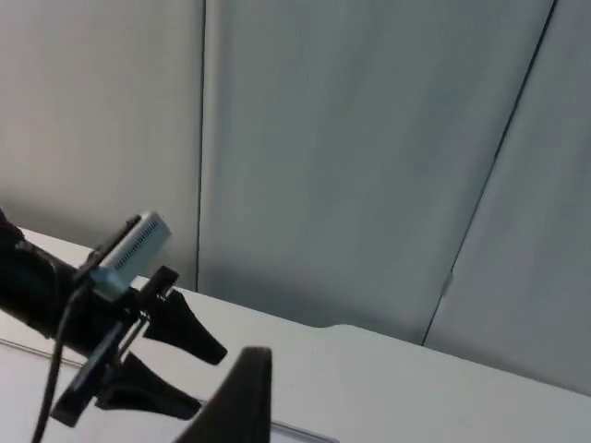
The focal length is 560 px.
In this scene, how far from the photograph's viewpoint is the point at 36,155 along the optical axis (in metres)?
0.95

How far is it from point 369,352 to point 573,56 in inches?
19.05

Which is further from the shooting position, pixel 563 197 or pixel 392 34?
pixel 563 197

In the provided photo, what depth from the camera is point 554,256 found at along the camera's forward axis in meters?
0.76

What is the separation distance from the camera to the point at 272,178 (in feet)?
2.71

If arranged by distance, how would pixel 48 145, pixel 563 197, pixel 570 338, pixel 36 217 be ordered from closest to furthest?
pixel 563 197 → pixel 570 338 → pixel 48 145 → pixel 36 217

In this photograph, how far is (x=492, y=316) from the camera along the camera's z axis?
2.776 feet

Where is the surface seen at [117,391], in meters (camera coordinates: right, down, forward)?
(-0.128, 0.112, 0.412)

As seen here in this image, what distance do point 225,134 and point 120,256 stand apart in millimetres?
432

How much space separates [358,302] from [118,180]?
440mm

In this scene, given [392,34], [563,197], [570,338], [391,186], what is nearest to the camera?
[392,34]

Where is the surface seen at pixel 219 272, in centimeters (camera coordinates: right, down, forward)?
(-13.0, 6.1, 97.2)

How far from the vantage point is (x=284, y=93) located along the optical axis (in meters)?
0.75

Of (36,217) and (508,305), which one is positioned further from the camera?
(36,217)

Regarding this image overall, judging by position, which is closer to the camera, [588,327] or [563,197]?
[563,197]

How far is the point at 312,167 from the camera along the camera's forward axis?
795 millimetres

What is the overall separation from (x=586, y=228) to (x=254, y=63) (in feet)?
1.56

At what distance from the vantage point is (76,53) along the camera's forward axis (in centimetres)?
81.5

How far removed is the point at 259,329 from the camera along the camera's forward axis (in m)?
0.87

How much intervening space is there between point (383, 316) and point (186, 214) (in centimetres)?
36.2

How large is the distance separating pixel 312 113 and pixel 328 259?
24.3 cm

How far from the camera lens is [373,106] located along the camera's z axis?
2.352 ft

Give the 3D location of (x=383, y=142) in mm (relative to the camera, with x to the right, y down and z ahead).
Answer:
(117, -125, 740)
